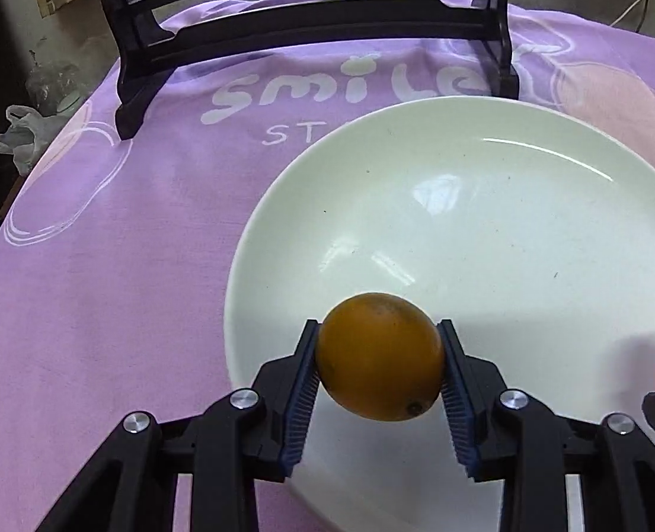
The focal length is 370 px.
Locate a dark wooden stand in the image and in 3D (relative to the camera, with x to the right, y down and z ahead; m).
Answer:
(312, 10), at (-0.021, -0.219, 0.260)

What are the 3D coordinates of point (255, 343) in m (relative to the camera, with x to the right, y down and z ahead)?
(-0.030, 0.032, 0.146)

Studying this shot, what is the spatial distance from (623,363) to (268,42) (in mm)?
355

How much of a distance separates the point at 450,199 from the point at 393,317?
11.6cm

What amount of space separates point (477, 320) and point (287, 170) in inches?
4.71

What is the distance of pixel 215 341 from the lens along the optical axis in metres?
0.173

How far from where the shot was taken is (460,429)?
79 millimetres

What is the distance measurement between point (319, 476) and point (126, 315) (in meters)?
0.140

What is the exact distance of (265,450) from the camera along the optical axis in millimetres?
71

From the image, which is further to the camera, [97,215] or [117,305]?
[97,215]

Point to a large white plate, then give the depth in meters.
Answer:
[501, 182], 0.190 meters

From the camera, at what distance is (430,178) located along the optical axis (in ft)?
0.649

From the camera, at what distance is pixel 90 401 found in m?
0.162

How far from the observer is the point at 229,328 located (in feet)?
0.463

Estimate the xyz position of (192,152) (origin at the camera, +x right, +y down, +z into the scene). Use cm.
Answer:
(-10.2, -8.1, 24.7)

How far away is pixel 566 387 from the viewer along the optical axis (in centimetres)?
13.1

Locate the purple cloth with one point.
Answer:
[86, 266]

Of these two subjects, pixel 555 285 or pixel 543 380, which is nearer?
pixel 543 380

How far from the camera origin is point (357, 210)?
19.2 cm
